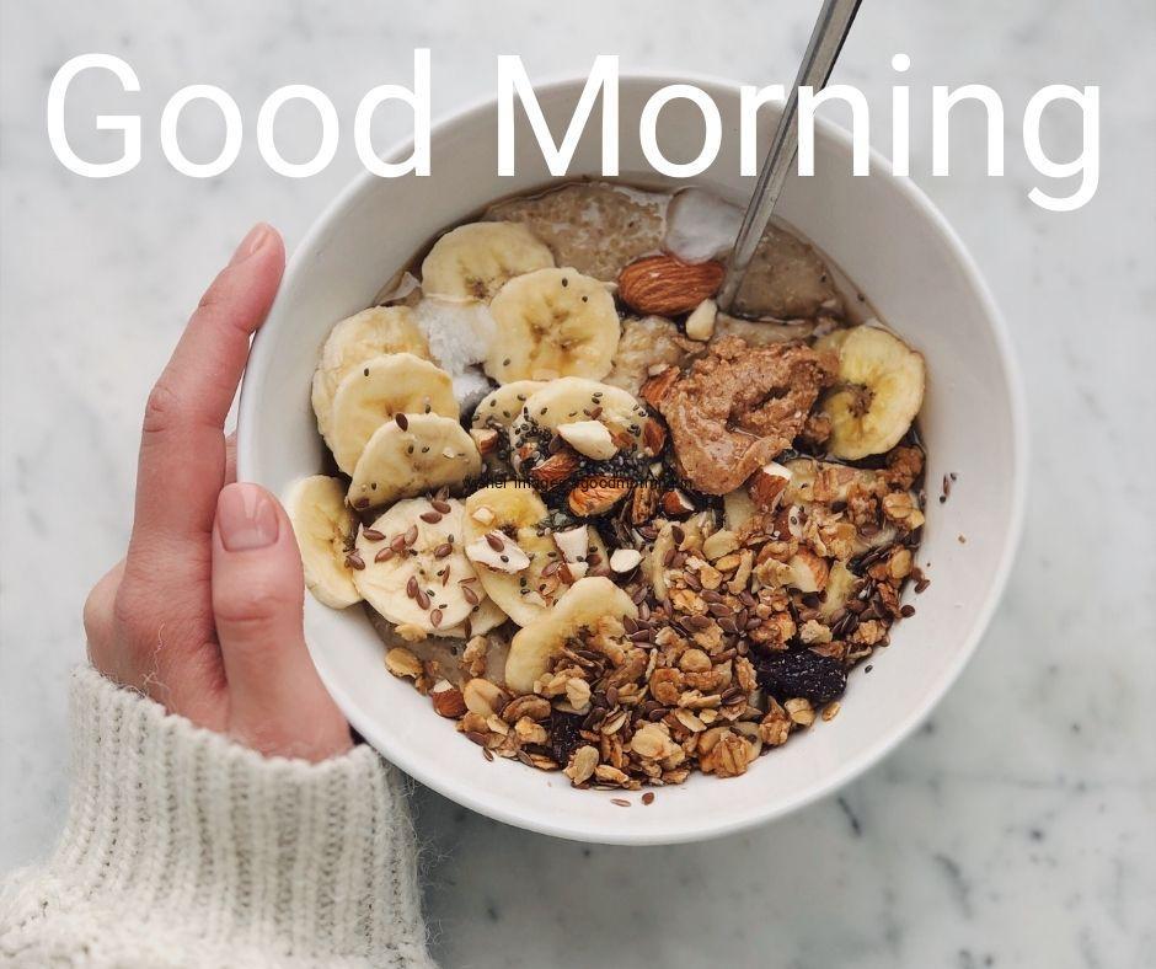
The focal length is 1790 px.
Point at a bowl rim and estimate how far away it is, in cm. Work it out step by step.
Pixel: (913, 715)
Endpoints: (372, 174), (906, 733)
Apparent span = sqrt((906 - 372)^2 + (733 - 174)^2) = 773 px
Actual span ≈ 16.0 cm
Distance = focal length * actual span / apparent span = 1790 * 16.0 / 773 = 37.1 cm
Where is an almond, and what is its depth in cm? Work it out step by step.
Pixel: (668, 284)
Endpoints: (619, 289), (722, 279)
Apparent span = sqrt((722 - 619)^2 + (289 - 279)^2) = 103 px
Actual span ≈ 2.4 cm
Distance = focal length * actual span / apparent span = 1790 * 2.4 / 103 = 41.7 cm
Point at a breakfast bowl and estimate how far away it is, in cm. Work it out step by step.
Pixel: (895, 293)
Endpoints: (262, 330), (1012, 551)
Apparent span = sqrt((1012 - 262)^2 + (551 - 330)^2) = 782 px
Actual span ≈ 16.7 cm
Distance = focal length * actual span / apparent span = 1790 * 16.7 / 782 = 38.2 cm
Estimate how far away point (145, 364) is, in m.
0.443
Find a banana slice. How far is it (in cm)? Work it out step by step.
Pixel: (518, 541)
Endpoints: (486, 488), (549, 609)
Apparent span = sqrt((549 - 486)^2 + (609 - 488)^2) = 136 px
Actual span ≈ 3.0 cm
Distance = focal length * actual span / apparent span = 1790 * 3.0 / 136 = 39.5 cm
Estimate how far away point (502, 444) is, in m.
0.398
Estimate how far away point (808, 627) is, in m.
0.387
